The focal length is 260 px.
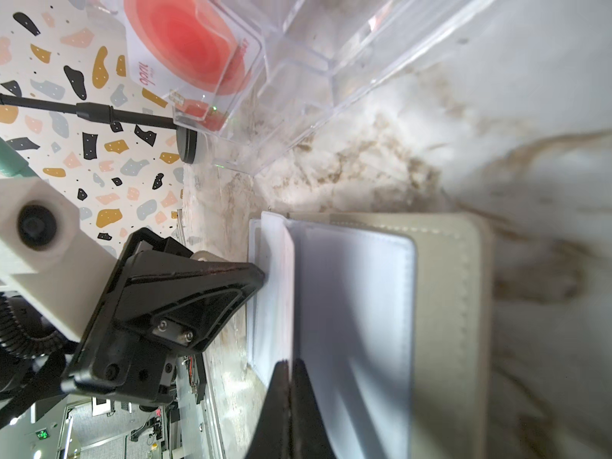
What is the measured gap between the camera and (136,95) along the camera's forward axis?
47.4 centimetres

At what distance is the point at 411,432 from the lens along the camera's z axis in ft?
0.22

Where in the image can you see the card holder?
(445, 318)

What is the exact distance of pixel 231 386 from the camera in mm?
251

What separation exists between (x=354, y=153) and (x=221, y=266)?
9.3 centimetres

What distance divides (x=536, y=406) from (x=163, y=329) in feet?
0.53

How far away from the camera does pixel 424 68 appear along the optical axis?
0.243 ft

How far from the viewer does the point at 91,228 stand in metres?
0.57

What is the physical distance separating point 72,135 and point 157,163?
0.15m

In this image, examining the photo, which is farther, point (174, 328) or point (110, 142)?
point (110, 142)

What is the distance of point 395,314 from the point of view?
0.232ft

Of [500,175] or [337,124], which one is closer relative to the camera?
[500,175]

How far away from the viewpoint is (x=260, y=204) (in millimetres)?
176

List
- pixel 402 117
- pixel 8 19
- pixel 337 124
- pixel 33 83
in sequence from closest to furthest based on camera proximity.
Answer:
pixel 402 117, pixel 337 124, pixel 8 19, pixel 33 83

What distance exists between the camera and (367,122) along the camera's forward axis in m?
0.09

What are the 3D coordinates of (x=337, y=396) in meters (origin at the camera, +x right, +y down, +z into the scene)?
(0.011, 0.056, 0.094)

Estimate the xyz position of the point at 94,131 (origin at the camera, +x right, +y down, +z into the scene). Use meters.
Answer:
(-0.415, -0.180, 0.476)

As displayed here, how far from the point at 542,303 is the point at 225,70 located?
0.441 ft
